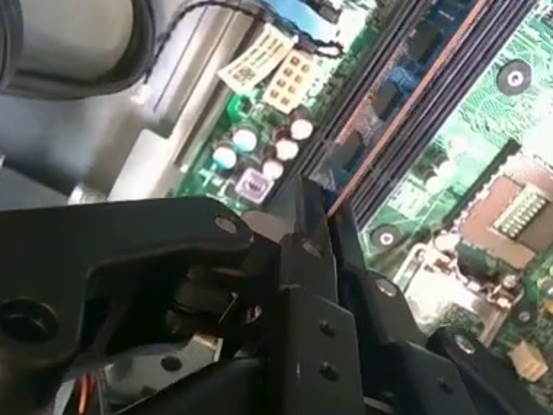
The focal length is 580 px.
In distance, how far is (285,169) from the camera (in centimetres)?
20.7

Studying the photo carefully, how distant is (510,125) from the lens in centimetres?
20.6

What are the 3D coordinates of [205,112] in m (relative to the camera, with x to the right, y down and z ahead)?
(-0.026, -0.035, 0.215)

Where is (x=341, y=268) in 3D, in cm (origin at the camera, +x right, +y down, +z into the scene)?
(1.4, 1.4, 12.6)

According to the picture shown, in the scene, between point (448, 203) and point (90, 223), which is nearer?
point (90, 223)

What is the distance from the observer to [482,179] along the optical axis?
21.5 cm

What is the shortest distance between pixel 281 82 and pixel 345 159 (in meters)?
0.04

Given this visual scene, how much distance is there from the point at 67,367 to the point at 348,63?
0.490 feet

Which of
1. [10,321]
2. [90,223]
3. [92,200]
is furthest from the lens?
[92,200]

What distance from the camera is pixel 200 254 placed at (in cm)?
10.3

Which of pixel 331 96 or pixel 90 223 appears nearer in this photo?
pixel 90 223

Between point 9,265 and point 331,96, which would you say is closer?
point 9,265

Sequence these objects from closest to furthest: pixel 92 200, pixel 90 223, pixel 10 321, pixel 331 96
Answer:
pixel 10 321 → pixel 90 223 → pixel 331 96 → pixel 92 200

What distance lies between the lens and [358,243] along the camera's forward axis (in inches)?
5.46

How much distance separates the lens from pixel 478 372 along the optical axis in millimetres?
104

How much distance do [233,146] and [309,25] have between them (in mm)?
53

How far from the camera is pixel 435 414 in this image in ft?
0.26

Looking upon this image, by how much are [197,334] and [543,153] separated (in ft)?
0.53

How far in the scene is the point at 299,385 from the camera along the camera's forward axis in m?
0.07

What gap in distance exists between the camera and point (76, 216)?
3.65 inches

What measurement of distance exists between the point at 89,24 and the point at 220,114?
2.22 inches

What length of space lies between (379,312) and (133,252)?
1.89 inches

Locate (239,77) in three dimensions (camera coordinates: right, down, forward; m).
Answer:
(-0.012, -0.042, 0.188)
